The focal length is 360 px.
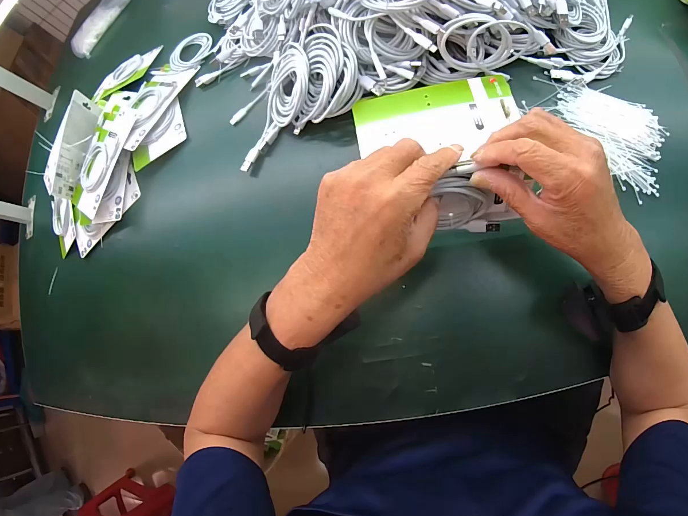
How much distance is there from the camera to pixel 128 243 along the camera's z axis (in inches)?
18.64

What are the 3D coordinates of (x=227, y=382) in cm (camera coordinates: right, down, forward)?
(-11.0, 11.2, 30.1)

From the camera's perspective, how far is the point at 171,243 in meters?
0.453

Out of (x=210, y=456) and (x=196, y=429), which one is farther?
(x=196, y=429)

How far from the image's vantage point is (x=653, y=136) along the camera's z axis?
298mm

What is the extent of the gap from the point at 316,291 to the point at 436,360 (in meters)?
0.172

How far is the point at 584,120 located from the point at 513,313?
25.0 cm

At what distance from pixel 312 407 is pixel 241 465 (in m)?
0.119

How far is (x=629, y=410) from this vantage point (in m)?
0.262

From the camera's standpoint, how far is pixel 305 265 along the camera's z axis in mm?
272

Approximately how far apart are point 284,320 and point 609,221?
257 mm

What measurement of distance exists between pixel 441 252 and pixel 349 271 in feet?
0.553

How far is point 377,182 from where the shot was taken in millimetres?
231

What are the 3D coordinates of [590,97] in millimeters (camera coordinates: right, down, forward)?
(294, -206, 328)

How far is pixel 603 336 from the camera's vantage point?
0.272 m

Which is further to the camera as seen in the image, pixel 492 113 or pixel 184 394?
pixel 184 394

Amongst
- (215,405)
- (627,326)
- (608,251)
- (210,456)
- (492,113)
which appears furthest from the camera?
(492,113)

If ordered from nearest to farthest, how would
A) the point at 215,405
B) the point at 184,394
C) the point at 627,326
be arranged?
the point at 627,326 → the point at 215,405 → the point at 184,394

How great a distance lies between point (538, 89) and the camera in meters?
0.376

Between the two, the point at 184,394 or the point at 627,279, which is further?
the point at 184,394

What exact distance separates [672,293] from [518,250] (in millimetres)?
207

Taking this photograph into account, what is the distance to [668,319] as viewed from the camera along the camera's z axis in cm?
21.6

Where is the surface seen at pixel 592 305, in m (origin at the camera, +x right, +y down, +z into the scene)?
(0.216, 0.041, 0.255)
